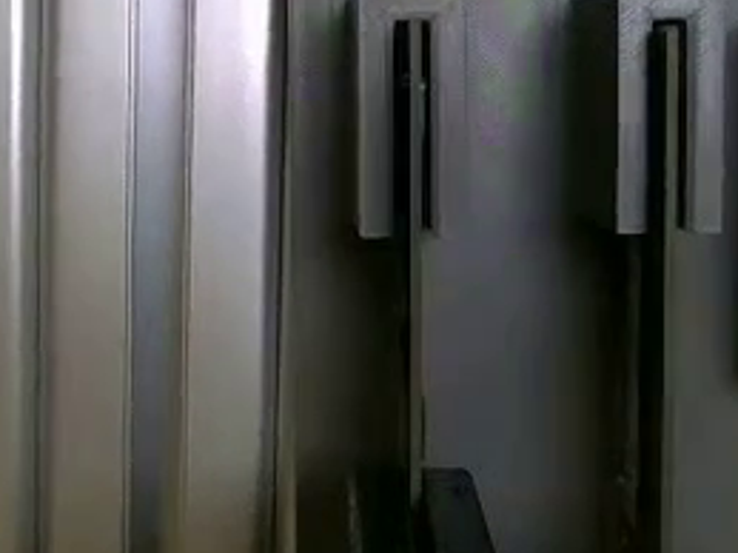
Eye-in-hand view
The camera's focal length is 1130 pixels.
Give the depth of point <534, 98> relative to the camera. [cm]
roughly 17.6 cm

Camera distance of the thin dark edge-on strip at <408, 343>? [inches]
roughly 6.7 in

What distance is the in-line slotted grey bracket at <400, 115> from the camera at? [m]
roughly 0.156 m

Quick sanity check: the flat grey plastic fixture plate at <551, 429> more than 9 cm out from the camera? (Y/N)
Y

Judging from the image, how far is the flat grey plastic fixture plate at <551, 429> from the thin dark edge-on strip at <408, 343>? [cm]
roughly 3.0 cm

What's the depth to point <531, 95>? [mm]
roughly 176 mm

